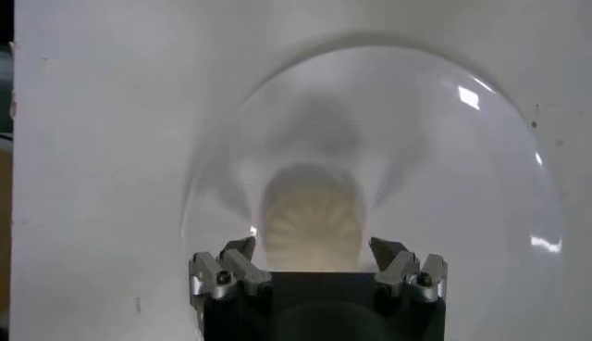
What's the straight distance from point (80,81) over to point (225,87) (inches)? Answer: about 4 inches
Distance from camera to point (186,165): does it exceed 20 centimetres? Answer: yes
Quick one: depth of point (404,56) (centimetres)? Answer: about 24 centimetres
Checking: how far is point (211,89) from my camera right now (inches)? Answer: about 10 inches
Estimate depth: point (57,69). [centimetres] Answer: about 24 centimetres
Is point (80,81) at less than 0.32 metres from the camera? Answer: yes
